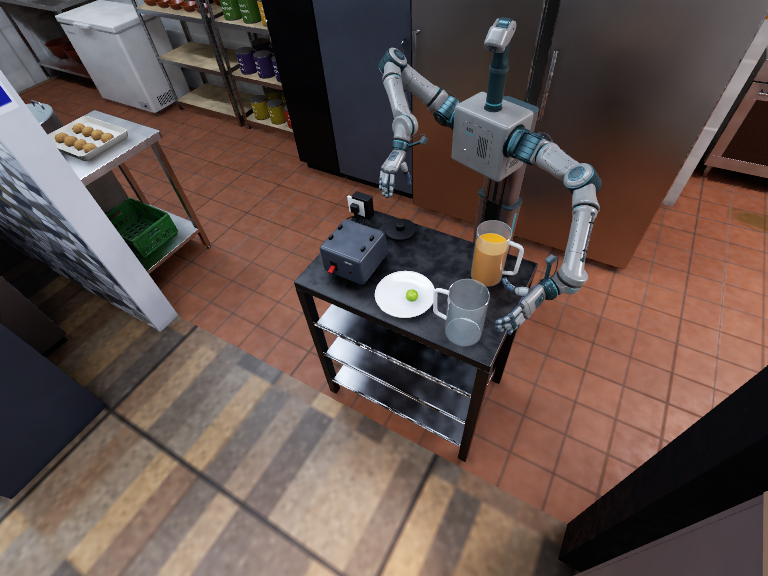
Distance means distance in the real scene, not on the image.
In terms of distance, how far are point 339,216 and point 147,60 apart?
277.8 cm

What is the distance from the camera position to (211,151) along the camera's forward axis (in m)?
3.921

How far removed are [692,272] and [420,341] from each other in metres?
2.222

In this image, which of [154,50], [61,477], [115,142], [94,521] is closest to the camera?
[94,521]

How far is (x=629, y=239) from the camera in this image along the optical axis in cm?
248.0

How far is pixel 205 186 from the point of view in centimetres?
356.4

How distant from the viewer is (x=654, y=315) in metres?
2.461

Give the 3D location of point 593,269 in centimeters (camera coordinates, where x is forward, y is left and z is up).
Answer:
(271.6, -135.4, 12.0)

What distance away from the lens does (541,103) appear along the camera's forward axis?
7.209ft

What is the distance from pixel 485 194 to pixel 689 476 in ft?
4.727

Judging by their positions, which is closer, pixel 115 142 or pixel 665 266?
pixel 115 142

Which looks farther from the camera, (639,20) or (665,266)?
(665,266)

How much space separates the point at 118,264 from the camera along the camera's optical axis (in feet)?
7.212

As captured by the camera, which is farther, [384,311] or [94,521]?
[94,521]

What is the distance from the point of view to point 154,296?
246.6 cm

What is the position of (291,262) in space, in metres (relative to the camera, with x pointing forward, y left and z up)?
(2.919, 0.643, 0.177)

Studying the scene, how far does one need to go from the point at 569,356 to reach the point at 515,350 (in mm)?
289

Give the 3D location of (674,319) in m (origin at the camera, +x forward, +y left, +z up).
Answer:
(2.435, -1.683, -0.183)

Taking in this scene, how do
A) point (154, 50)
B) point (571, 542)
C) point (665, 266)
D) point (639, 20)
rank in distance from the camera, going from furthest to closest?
point (154, 50)
point (665, 266)
point (639, 20)
point (571, 542)

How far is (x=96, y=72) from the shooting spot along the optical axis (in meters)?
4.418

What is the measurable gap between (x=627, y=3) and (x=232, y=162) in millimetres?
3126

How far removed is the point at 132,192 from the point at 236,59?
1.585 meters

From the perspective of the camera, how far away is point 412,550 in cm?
177.4
